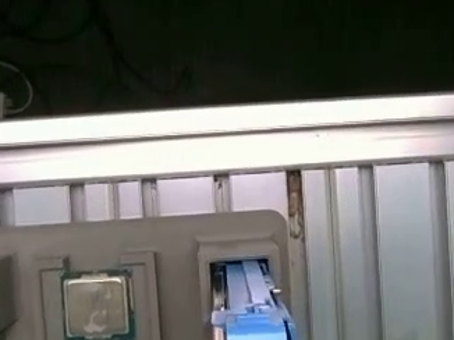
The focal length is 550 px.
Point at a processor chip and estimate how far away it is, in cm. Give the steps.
Location: (96, 296)
Edges: (65, 308), (130, 304)
Apparent size = sqrt((130 - 65)**2 + (308 - 304)**2) = 65 px
True size ~ 3.4 cm
Distance = focal length * true size / apparent size = 550 * 3.4 / 65 = 28.8 cm
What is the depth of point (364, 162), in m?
0.31
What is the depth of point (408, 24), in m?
1.14
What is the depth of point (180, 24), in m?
1.13
